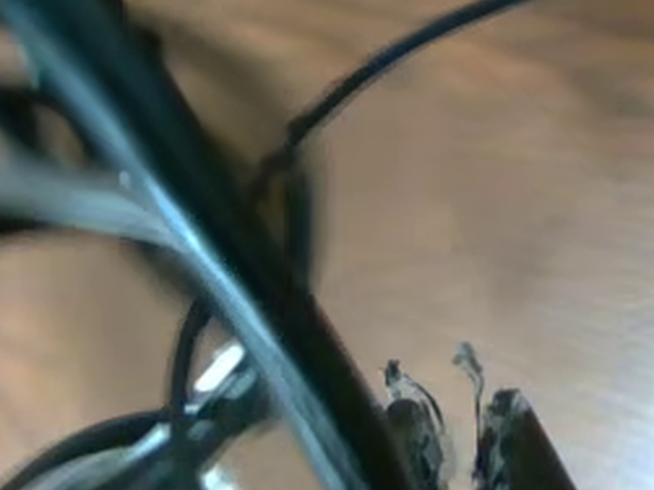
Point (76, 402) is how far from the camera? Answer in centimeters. 51.0
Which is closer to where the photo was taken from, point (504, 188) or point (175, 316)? point (504, 188)
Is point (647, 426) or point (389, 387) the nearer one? point (647, 426)
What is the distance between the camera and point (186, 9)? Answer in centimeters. 38.3
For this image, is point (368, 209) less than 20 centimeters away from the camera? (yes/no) No.
